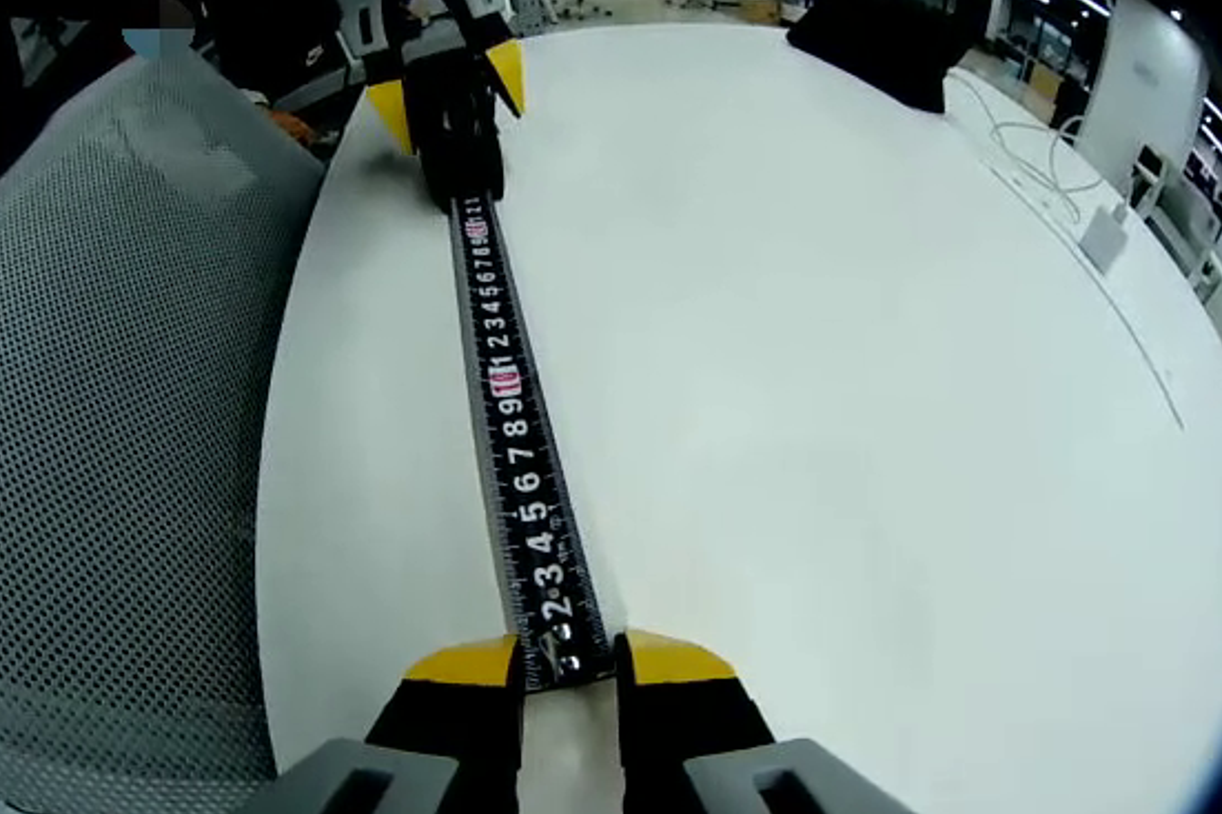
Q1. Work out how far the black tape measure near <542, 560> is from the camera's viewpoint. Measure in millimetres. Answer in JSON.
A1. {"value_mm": 131}

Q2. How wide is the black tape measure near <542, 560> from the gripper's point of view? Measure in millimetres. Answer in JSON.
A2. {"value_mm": 25}

